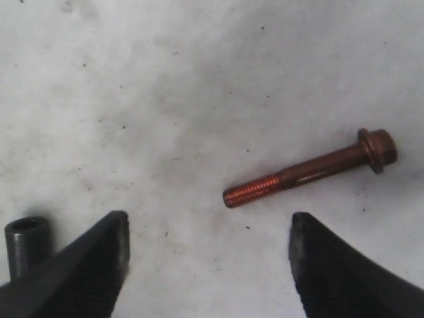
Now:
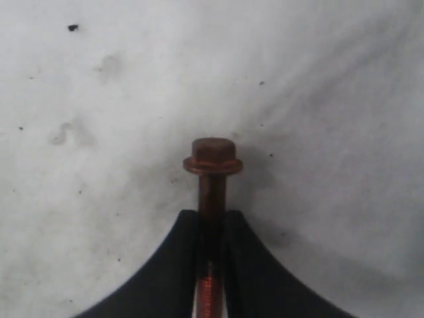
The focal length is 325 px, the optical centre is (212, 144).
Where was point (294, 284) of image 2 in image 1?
on the gripper
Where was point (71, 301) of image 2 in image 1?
[74, 164]
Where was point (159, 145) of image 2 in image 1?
[161, 16]
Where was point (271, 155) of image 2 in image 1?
[262, 27]
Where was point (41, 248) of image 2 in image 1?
[43, 116]
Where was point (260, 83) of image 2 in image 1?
out of view
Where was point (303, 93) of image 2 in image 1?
out of view
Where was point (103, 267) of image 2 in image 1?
[106, 132]
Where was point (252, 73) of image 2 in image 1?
out of view
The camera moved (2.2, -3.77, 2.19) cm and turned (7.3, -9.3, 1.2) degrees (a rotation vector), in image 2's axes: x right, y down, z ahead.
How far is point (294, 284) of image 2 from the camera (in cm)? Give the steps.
Same point in image 1: it moves with the camera, so can't triangulate
Estimated depth ≈ 7.3 cm
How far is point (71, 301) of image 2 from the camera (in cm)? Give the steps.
Same point in image 1: (74, 164)
Lens distortion: small
Corrected for the turn = (74, 164) rotated by (-7.3, 9.3, -1.2) degrees = (132, 206)
Shift in y = 206 - 301 = -95 px
Pixels from centre = 206 - 144 = 62 px
Depth = (focal length * move down - pixels from centre * move ahead) / shift = (325 * (-3.77) - 62 * 2.19) / (-95) = (-1225.25 - 135.78) / (-95) = -1361.03 / (-95) = 14.3 cm
